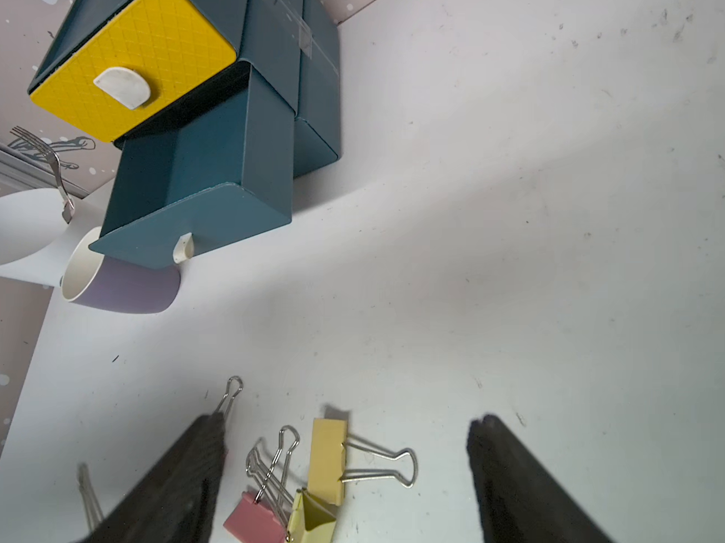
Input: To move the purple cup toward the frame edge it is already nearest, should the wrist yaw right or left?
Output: Right.
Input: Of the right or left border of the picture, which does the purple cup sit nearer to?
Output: Left.
